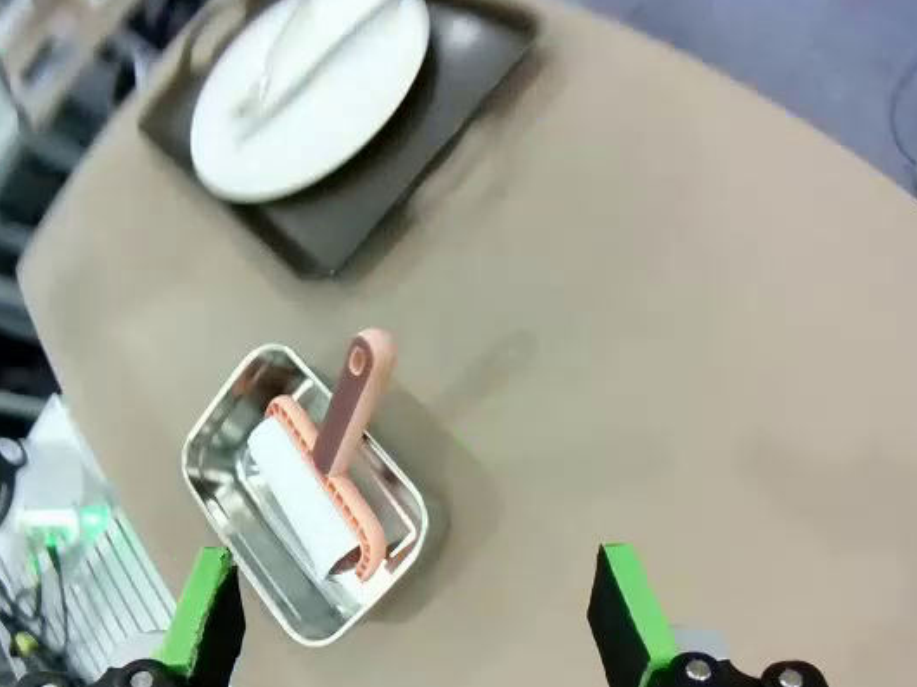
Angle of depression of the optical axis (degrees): 63
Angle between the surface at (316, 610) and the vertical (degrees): 9
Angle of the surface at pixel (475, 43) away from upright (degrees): 86
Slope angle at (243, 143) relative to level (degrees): 3
